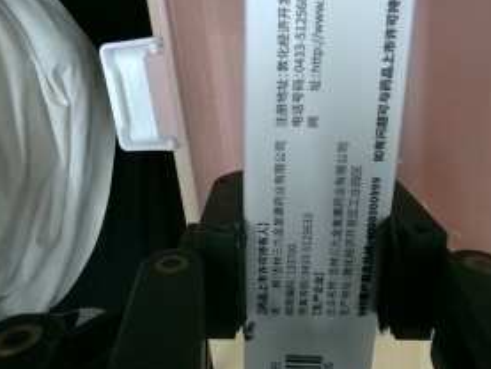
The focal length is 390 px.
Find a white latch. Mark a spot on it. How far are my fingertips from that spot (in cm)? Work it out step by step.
Where the fingertips would meet: pixel (298, 206), depth ~ 11.2 cm
White latch: pixel (135, 125), depth ~ 17.1 cm
Ahead = object depth - fingertip depth = 17.1 - 11.2 = 5.9 cm
Right of the fingertips ~ -6.8 cm
Down from the fingertips ~ -3.2 cm
Distance = sqrt(ahead**2 + right**2 + down**2) = sqrt(5.9**2 + (-6.8)**2 + (-3.2)**2) = 9.6 cm
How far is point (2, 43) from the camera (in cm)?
26.4
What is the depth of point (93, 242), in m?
0.364
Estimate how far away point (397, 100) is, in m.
0.074
